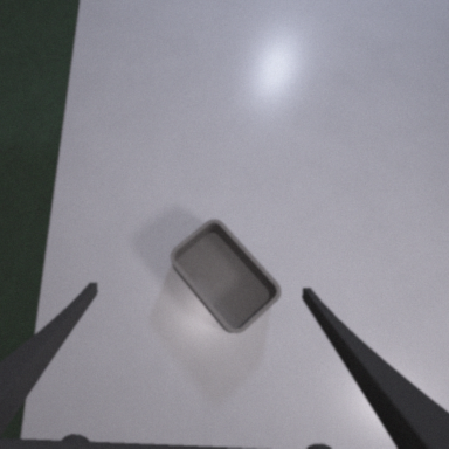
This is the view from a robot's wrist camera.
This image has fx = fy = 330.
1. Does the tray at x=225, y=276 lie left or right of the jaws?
right
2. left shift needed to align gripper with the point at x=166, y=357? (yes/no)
yes
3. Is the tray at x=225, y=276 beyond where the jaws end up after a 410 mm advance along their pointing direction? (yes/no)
no
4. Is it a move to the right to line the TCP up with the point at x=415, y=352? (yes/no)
yes
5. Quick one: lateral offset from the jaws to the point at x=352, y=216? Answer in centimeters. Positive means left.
-22.1
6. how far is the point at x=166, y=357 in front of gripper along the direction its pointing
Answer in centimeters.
24.7
